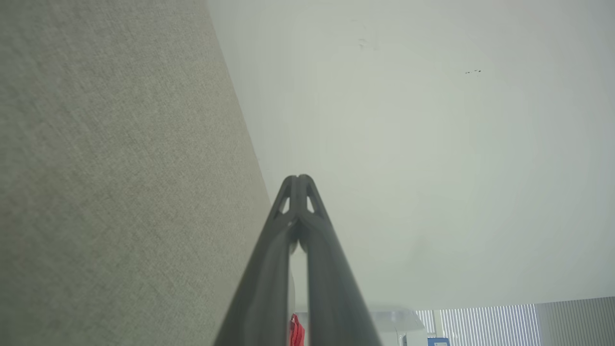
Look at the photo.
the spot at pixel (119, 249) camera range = 5.8 in
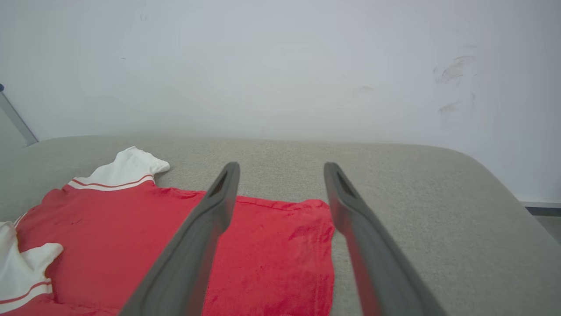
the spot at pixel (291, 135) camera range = 24.8 in
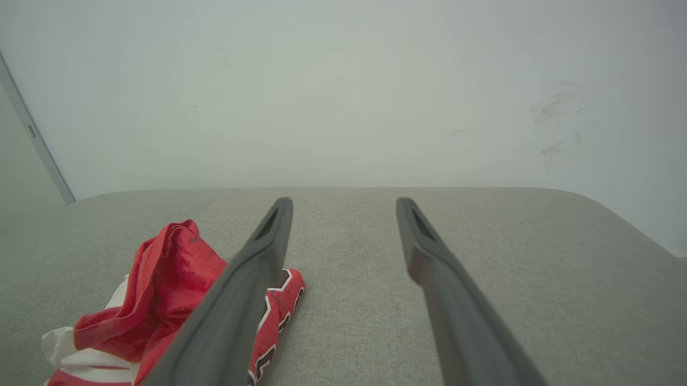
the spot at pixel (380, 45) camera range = 21.8 in
